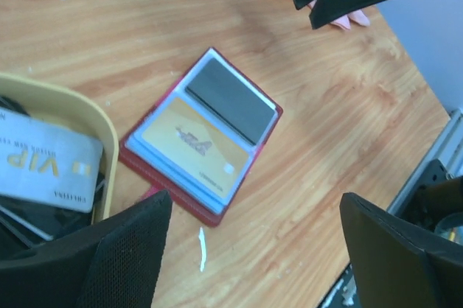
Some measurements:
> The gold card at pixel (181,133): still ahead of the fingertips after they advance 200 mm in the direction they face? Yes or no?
No
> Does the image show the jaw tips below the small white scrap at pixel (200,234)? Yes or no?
No
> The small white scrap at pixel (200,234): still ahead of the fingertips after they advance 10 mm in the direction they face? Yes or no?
Yes
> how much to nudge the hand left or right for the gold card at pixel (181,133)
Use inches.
2.6 in left
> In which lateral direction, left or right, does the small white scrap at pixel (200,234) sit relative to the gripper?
Left
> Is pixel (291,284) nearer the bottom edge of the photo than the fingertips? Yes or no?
Yes
